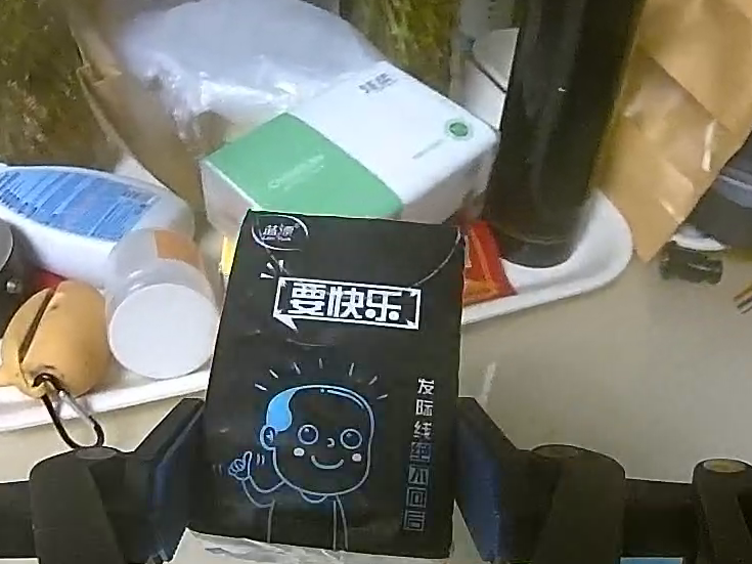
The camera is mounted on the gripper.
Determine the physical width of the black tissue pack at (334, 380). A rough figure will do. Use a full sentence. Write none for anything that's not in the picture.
The physical width of the black tissue pack at (334, 380) comes out to 5 cm.
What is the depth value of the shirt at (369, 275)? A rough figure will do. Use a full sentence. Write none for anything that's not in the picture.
none
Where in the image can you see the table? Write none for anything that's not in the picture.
(695, 370)
